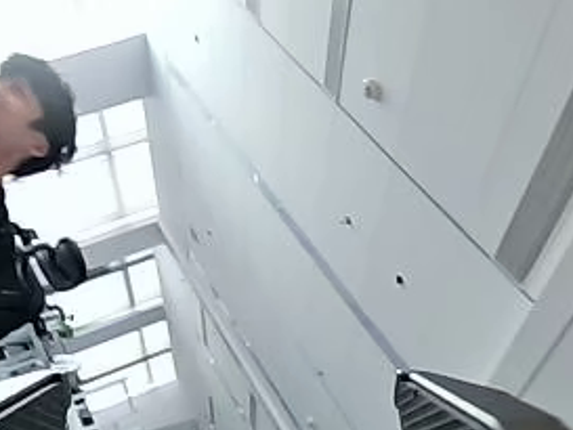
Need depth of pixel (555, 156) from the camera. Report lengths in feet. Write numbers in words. Six feet
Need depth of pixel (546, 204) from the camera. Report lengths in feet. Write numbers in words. Seven feet
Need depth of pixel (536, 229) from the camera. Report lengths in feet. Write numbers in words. Seven feet
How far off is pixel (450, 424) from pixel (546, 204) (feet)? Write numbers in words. Seven feet
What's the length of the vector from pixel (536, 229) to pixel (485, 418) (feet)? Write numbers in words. Seven feet
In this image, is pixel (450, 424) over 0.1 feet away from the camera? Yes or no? Yes
